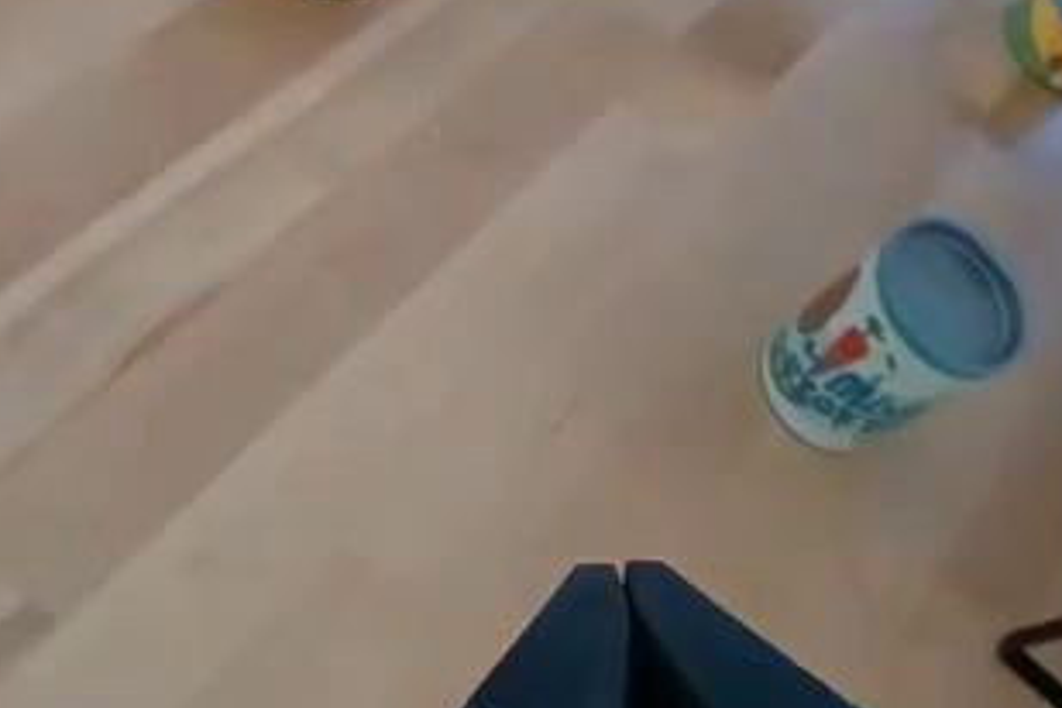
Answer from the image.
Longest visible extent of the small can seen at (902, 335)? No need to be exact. 10 cm
